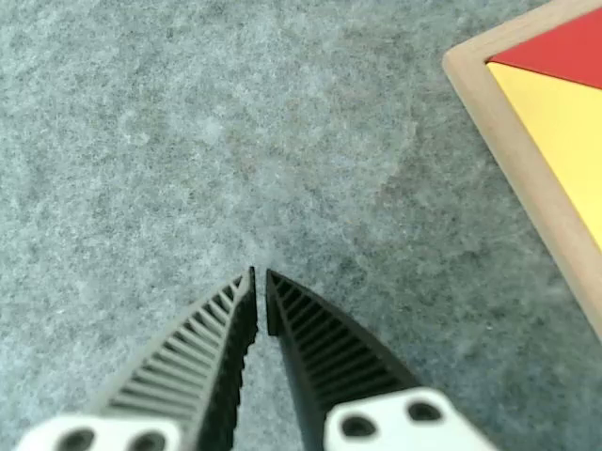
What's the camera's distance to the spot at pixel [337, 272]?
0.141 m.

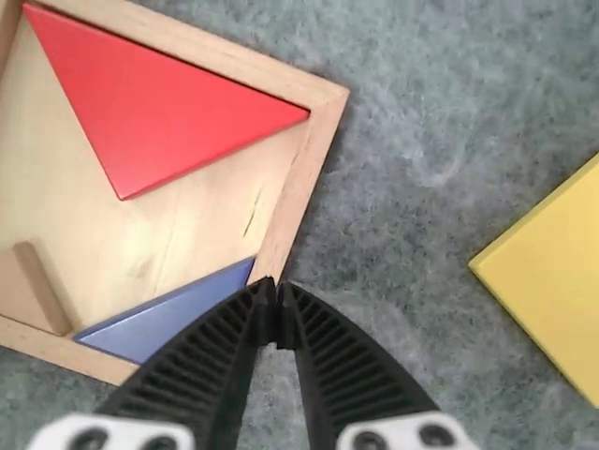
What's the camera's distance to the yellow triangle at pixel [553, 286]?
0.148 m.

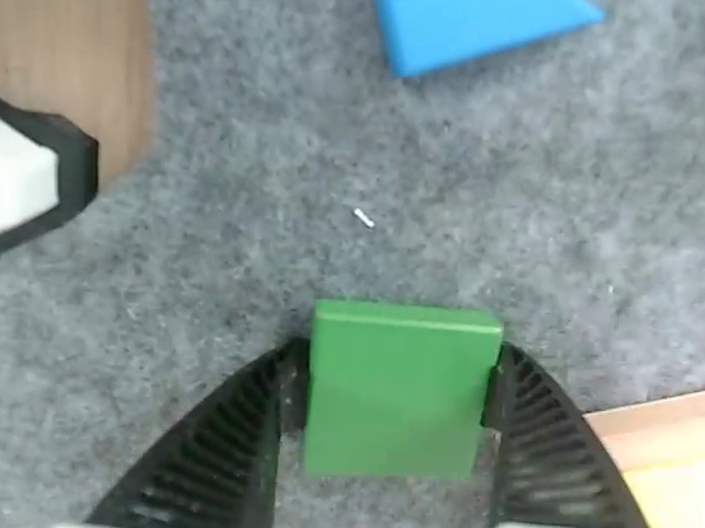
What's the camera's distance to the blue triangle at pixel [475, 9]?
0.095 m.

